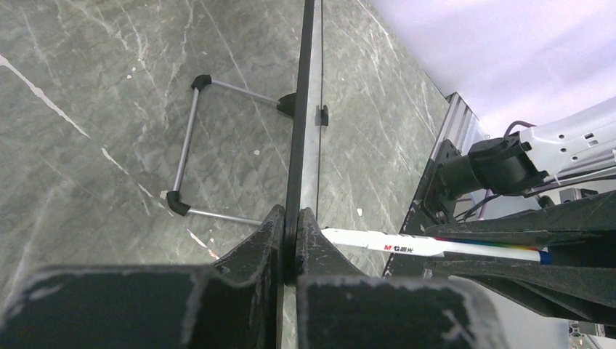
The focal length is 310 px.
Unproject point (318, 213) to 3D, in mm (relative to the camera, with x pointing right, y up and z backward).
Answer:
(14, -44, -379)

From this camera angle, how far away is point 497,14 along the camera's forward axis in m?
0.603

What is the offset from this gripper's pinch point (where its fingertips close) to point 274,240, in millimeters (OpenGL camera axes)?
(-5, -3, 49)

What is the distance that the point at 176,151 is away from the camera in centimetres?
30.2

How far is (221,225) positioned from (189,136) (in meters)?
0.095

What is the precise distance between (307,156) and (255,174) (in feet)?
0.659

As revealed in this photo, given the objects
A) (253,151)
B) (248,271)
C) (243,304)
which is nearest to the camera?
(243,304)

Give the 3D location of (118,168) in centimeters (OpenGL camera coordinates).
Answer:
(-16.2, 0.7, -26.7)

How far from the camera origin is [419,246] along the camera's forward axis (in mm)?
162

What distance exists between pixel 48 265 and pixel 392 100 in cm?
52.2

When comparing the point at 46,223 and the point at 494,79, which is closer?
the point at 46,223

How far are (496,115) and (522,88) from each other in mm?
80

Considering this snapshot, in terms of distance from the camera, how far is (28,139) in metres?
0.238

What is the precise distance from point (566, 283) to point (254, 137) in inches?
11.80

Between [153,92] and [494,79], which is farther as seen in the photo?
[494,79]

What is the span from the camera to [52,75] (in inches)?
10.32

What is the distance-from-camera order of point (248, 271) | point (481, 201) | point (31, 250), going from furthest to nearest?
point (481, 201)
point (31, 250)
point (248, 271)

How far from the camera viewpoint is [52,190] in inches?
9.28

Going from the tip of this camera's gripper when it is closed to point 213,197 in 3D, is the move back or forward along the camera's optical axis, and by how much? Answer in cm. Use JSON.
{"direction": "forward", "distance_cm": 15.9}

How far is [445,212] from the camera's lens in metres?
0.525

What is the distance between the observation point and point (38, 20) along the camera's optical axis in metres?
0.271

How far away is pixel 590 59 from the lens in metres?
0.580

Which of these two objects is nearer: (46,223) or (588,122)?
(46,223)

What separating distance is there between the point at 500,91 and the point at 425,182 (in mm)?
343

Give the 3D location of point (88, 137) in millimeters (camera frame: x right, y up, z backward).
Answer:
(-185, 33, -262)

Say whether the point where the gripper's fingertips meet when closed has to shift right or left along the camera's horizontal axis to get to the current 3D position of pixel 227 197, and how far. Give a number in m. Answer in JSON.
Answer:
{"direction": "left", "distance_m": 0.075}

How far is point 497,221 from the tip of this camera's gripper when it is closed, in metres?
0.101
